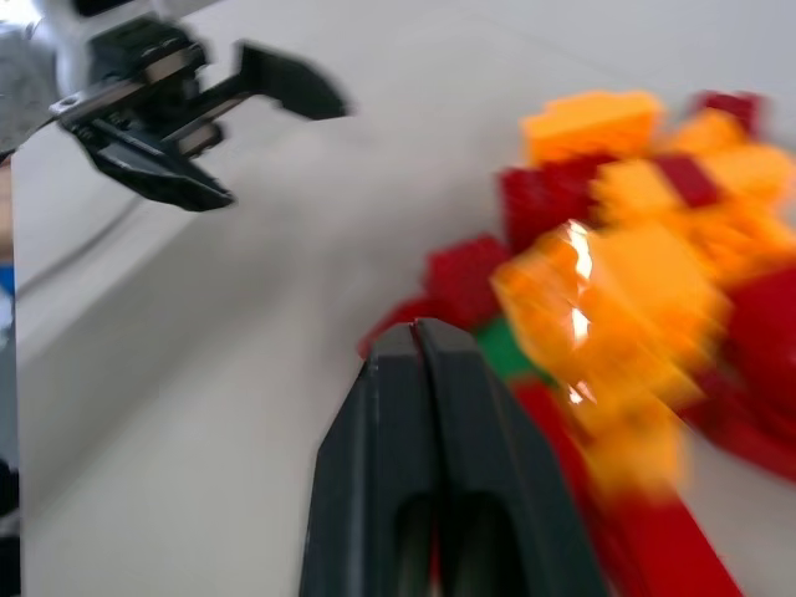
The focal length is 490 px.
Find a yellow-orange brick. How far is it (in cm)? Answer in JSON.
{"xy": [590, 123], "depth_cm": 21.3}
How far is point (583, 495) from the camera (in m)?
0.128
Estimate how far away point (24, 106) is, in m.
0.235
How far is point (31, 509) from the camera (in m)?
0.221
